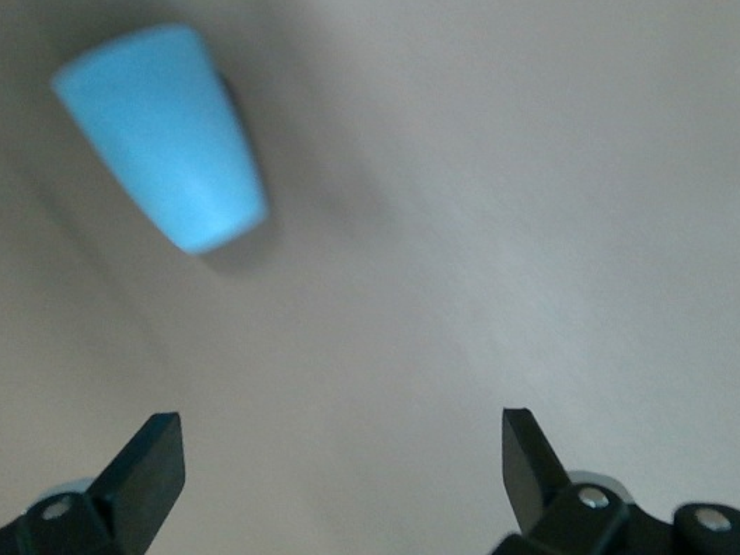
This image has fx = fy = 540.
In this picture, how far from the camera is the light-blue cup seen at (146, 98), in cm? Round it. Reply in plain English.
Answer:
Looking through the camera, the light-blue cup seen at (146, 98) is about 26 centimeters away.
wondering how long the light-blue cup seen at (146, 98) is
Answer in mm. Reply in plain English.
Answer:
The true length of the light-blue cup seen at (146, 98), not its pixel size, is 113 millimeters.
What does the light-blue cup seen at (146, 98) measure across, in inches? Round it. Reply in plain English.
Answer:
Width-wise, the light-blue cup seen at (146, 98) comes in at 3 inches.
